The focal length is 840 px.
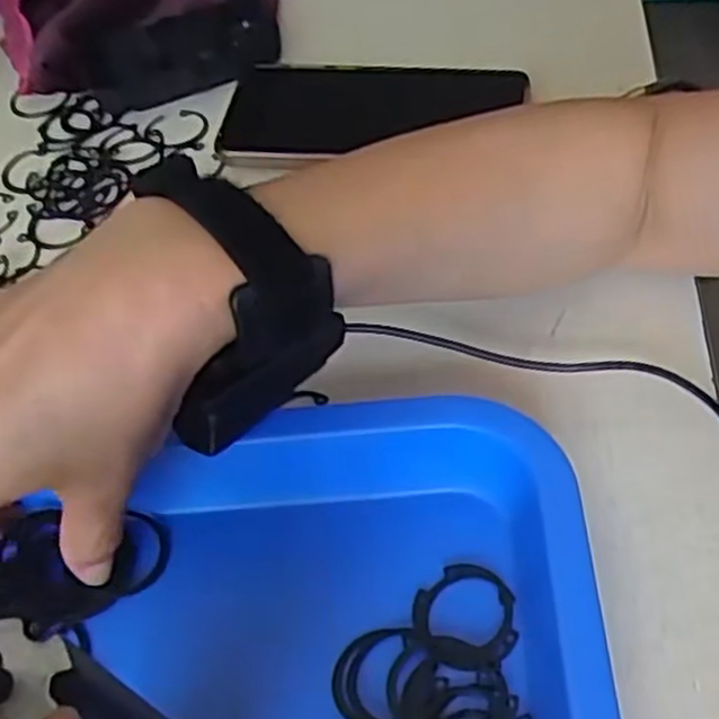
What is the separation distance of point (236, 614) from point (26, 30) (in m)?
0.381

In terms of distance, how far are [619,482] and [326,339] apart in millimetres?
128

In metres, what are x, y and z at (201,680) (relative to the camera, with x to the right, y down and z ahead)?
(-0.055, 0.113, 0.295)

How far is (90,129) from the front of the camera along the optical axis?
503mm

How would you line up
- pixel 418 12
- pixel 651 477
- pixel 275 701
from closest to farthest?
pixel 275 701, pixel 651 477, pixel 418 12

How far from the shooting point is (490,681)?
10.94 inches

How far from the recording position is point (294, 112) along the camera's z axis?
50.9cm

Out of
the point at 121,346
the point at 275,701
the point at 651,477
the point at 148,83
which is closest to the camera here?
the point at 121,346

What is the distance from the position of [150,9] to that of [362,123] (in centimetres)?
14.3

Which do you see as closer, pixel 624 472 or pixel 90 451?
pixel 90 451

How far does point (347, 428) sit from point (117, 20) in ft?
1.067

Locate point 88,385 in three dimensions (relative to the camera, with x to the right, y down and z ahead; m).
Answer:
(-0.077, 0.008, 0.248)

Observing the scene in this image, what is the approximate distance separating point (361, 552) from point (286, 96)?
29.5 cm

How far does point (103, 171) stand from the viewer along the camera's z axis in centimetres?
47.5

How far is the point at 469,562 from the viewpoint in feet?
1.007

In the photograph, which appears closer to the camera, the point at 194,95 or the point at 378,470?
the point at 378,470

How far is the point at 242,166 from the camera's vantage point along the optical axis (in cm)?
46.0

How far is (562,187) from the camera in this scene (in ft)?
1.031

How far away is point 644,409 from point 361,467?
0.400 ft

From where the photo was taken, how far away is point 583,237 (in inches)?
13.11

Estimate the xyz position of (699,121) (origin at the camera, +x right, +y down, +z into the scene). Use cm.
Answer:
(13.3, -9.3, 32.5)

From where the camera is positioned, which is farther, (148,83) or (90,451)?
(148,83)

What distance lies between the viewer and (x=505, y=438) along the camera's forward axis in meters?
0.302
